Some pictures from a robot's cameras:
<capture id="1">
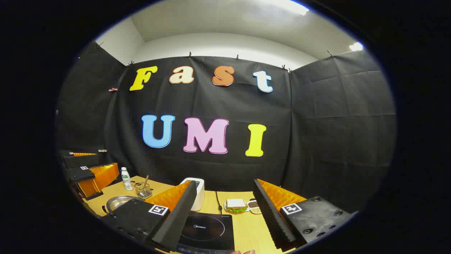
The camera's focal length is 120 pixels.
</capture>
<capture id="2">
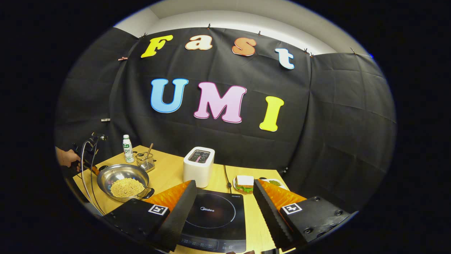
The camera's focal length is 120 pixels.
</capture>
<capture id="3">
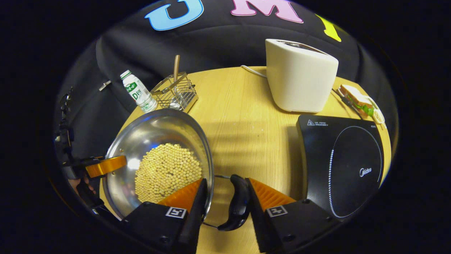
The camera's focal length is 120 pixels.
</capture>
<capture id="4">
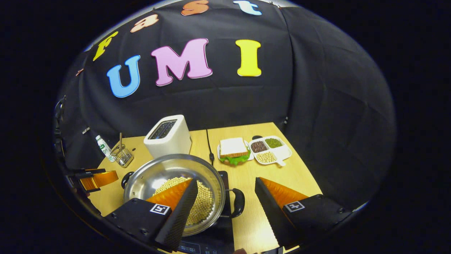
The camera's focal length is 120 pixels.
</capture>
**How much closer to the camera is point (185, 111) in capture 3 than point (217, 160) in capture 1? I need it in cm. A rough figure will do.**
65 centimeters

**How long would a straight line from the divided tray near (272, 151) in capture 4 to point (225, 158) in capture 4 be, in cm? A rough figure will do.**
19 centimeters

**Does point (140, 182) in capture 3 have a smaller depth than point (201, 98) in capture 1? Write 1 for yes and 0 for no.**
1

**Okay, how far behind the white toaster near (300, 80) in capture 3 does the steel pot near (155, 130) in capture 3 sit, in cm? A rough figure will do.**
6 centimeters

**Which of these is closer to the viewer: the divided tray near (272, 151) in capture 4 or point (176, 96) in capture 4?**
the divided tray near (272, 151) in capture 4

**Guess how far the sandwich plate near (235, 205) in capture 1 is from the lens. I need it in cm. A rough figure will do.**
50 centimeters

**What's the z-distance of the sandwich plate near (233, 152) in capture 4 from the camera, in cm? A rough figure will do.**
42 centimeters

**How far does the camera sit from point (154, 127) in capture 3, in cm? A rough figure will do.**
22 centimeters

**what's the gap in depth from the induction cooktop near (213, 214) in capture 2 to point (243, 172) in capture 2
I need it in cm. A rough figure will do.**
42 centimeters

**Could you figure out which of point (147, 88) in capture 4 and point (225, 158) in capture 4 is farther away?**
point (147, 88) in capture 4

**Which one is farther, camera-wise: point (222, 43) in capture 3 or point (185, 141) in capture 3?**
point (222, 43) in capture 3

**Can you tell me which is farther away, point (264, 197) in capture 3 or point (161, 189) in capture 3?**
point (161, 189) in capture 3

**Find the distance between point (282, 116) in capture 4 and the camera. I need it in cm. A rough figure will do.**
88 centimeters

